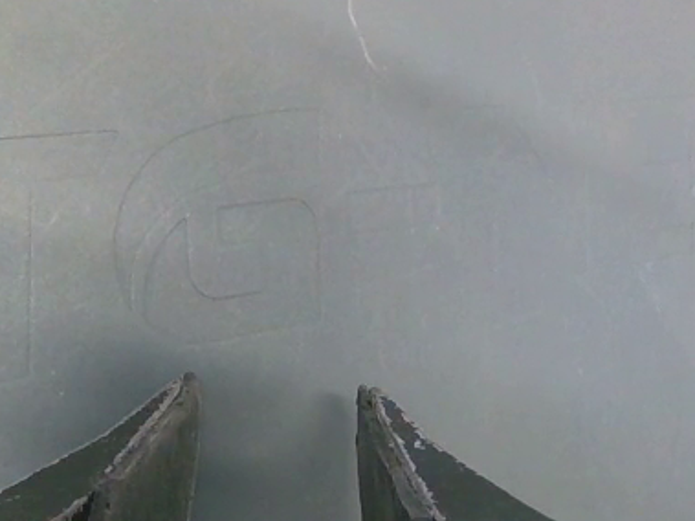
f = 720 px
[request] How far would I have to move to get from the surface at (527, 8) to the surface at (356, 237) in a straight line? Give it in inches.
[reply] ~3.3 in
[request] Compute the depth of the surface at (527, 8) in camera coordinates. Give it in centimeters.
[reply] ~20.4 cm
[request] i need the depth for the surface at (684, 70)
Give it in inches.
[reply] ~9.0 in
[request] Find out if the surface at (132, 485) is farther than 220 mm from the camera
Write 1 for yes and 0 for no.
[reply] 0
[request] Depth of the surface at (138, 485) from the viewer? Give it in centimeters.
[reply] ~9.7 cm
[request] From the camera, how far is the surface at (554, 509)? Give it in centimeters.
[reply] ~19.0 cm
